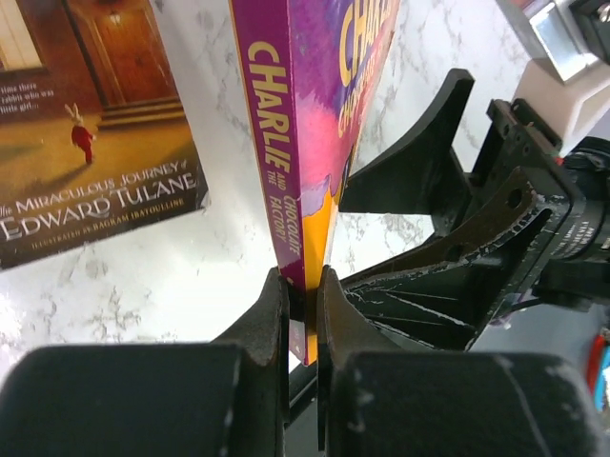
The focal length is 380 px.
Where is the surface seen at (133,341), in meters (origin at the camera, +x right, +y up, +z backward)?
(-0.124, -0.078, -0.260)

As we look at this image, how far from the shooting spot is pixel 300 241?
10.5 centimetres

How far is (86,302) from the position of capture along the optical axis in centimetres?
24.2

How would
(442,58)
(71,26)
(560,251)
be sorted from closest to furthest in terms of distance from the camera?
(560,251), (71,26), (442,58)

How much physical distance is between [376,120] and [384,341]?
1.062 feet

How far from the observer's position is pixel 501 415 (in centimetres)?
3.0

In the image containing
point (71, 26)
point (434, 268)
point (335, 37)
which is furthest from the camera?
point (71, 26)

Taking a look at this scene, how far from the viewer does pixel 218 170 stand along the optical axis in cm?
28.6

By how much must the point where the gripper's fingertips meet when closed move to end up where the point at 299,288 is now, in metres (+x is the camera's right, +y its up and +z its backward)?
(-0.002, -0.001, 0.026)

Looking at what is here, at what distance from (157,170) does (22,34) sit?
9.8 cm

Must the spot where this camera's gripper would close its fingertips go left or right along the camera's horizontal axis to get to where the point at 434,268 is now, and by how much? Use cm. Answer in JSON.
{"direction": "right", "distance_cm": 5.6}

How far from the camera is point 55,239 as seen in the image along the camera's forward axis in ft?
0.71

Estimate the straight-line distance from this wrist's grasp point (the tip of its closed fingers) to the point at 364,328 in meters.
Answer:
0.07

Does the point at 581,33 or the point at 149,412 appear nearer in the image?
the point at 149,412

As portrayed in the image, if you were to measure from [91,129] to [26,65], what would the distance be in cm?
4.4

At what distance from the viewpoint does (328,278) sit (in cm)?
12.7

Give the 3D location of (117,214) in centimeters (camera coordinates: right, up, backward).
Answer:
(-12.0, 1.0, -23.1)

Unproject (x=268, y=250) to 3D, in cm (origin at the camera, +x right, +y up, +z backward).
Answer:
(-3.6, -1.7, -31.3)

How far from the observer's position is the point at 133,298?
10.17 inches

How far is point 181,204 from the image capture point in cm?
24.4

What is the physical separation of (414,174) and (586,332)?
0.64 m

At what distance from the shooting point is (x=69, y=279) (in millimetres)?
236

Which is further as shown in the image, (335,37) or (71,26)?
(71,26)

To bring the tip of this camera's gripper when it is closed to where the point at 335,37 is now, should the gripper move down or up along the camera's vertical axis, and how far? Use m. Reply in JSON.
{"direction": "up", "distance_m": 0.058}

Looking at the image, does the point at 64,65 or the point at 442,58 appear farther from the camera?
the point at 442,58

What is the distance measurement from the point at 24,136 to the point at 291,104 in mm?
207
